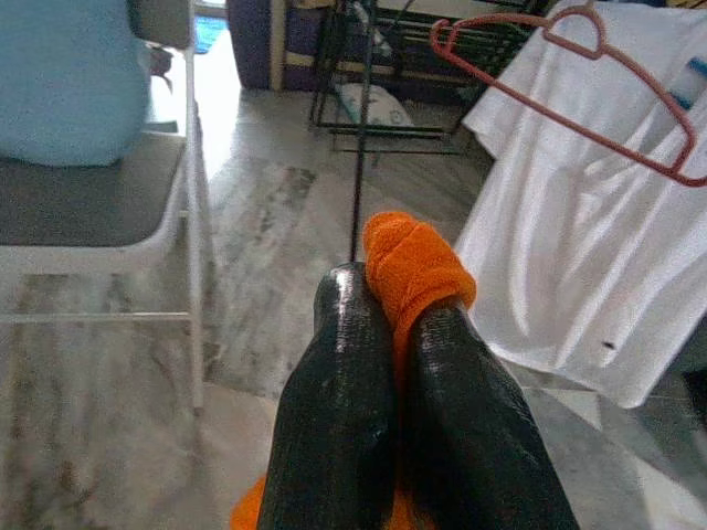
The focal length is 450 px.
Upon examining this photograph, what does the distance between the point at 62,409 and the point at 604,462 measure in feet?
3.588

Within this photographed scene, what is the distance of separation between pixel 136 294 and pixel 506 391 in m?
1.138

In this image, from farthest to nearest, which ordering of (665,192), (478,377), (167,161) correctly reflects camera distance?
1. (167,161)
2. (665,192)
3. (478,377)

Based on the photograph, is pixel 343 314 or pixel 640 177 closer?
pixel 343 314

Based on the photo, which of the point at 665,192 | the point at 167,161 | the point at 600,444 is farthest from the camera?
the point at 600,444

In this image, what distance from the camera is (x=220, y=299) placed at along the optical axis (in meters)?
1.075

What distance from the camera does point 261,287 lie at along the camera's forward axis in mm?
1127

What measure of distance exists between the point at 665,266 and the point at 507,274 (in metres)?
0.256

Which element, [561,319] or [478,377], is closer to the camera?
[478,377]

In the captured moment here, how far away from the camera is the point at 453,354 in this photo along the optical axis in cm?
6.4

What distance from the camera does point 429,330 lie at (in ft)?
0.221

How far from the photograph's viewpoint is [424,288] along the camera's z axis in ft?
0.236

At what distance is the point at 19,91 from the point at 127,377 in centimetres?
54.1

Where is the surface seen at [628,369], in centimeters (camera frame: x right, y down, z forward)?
(50.1, 19.7, 83.8)

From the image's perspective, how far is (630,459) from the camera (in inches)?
38.12

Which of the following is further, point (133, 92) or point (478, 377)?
point (133, 92)

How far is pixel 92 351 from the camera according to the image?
3.039 feet

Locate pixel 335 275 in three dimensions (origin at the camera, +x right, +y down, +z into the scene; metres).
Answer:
(-0.004, 0.002, 0.084)

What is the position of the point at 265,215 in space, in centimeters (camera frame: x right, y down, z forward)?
(-27.5, -14.1, 133.3)

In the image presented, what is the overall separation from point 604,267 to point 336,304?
773 mm

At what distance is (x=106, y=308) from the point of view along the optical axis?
3.339ft

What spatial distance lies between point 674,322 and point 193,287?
0.835 m

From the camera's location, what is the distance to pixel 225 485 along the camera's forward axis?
2.618 ft
